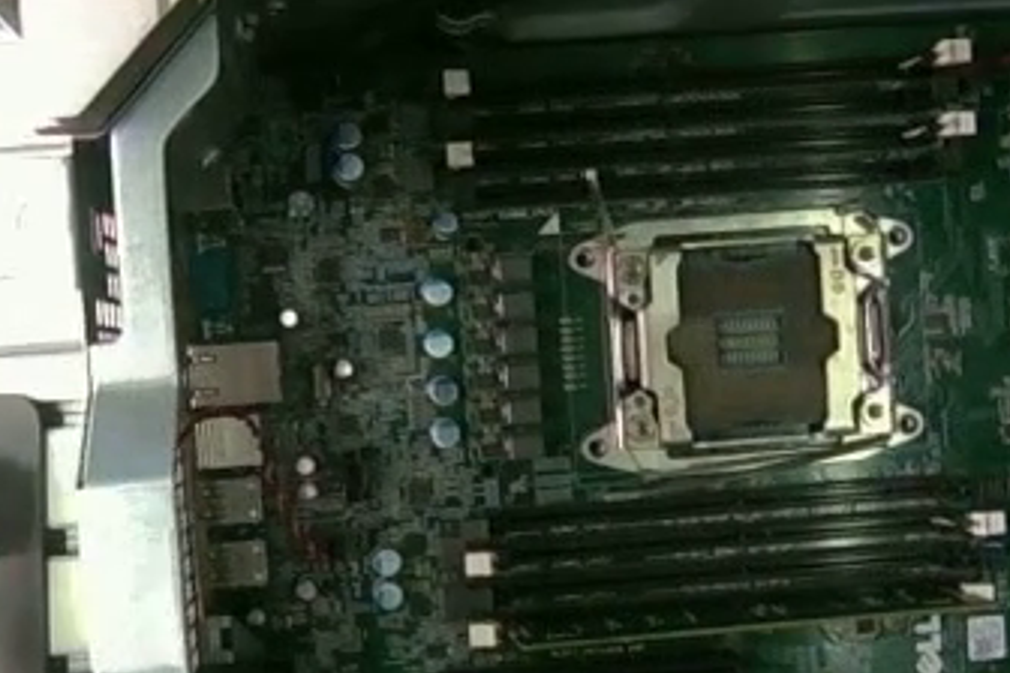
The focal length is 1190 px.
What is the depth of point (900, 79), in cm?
34.5
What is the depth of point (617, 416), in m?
0.348
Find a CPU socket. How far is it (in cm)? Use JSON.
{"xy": [752, 356], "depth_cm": 34.8}
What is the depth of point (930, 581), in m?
0.348
